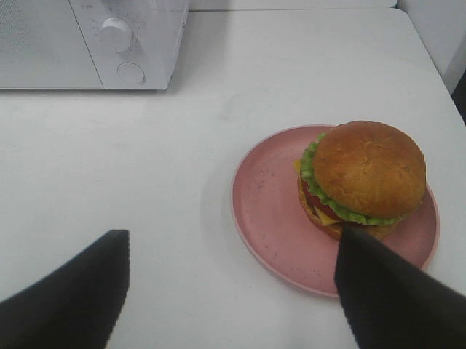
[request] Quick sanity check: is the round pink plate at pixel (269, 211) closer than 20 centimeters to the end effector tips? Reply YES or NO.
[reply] NO
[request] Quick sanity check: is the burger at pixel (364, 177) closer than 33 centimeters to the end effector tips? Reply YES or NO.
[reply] YES
